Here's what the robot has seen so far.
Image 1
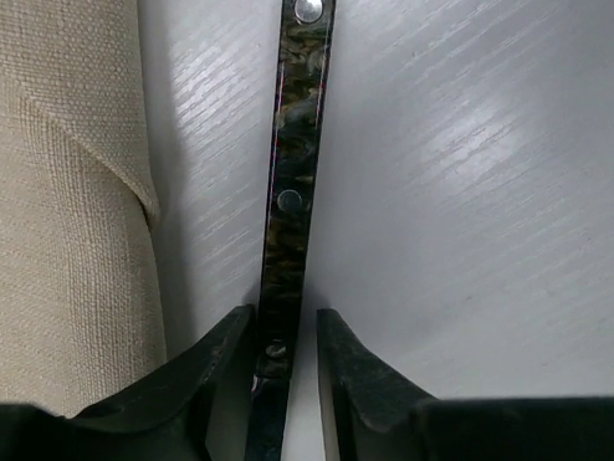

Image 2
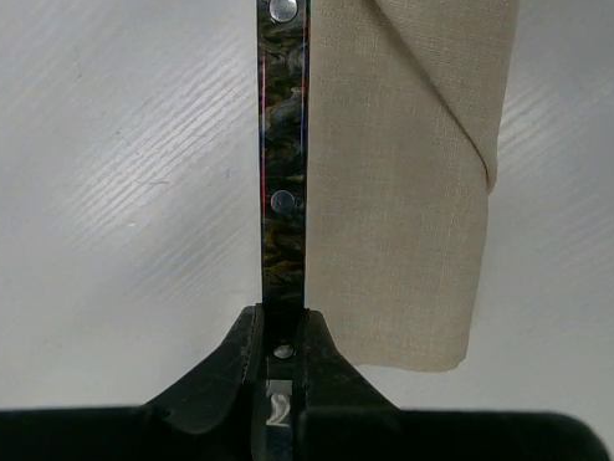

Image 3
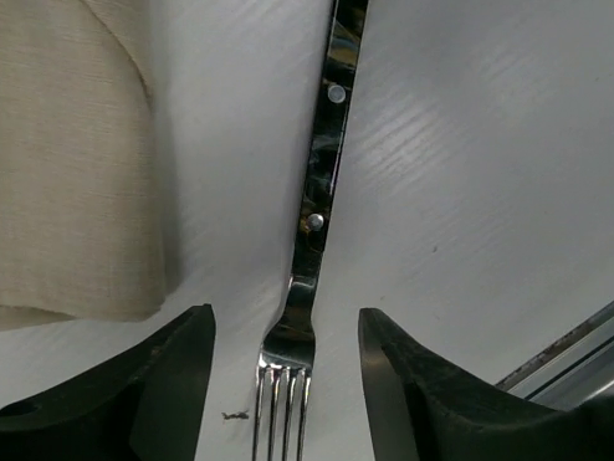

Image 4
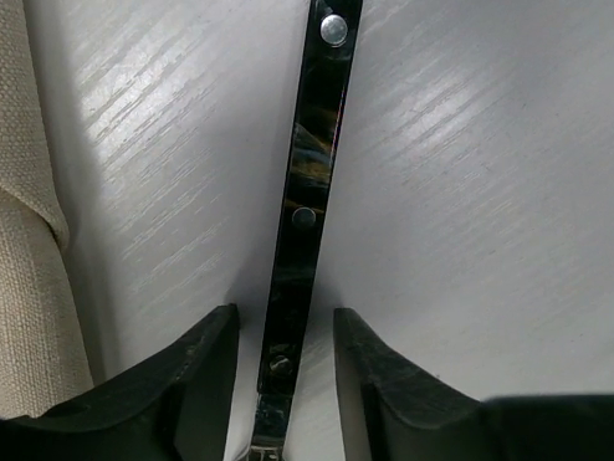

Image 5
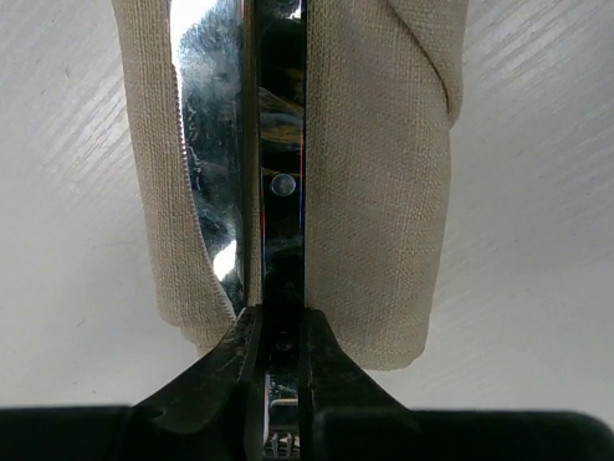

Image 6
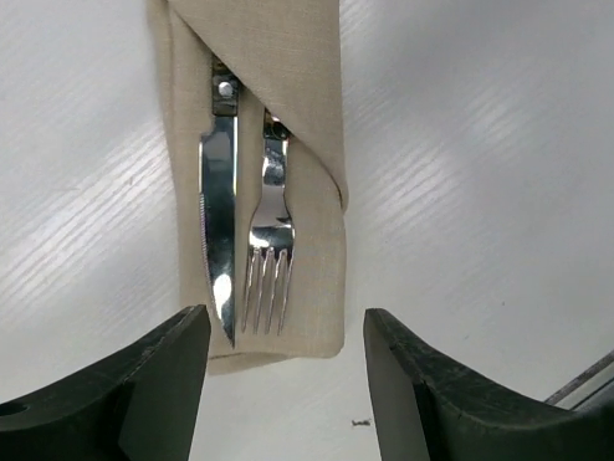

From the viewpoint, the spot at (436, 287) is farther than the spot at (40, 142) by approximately 4.2 cm.
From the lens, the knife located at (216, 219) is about 24.6 cm away.
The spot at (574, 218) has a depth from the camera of 28.7 cm.
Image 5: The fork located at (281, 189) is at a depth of 11.9 cm.
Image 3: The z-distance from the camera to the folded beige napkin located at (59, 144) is 15.5 cm.
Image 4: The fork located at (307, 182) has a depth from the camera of 12.8 cm.
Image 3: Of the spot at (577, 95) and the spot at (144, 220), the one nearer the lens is the spot at (144, 220).
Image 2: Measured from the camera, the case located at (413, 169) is 19.0 cm away.
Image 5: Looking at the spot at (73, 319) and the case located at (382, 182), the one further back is the spot at (73, 319).
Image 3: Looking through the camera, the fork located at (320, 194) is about 18.1 cm away.
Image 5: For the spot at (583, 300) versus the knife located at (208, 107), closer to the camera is the knife located at (208, 107).
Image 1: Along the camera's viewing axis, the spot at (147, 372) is 13.3 cm out.
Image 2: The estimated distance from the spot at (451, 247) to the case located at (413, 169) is 3.5 cm.
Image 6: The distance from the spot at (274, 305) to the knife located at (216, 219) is 5.3 cm.
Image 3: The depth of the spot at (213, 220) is 18.8 cm.
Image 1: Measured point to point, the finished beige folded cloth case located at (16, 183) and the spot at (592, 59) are 14.3 cm apart.
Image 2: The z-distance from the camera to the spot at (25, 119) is 20.6 cm.
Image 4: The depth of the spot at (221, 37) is 12.1 cm.
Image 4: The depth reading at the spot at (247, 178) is 13.4 cm.
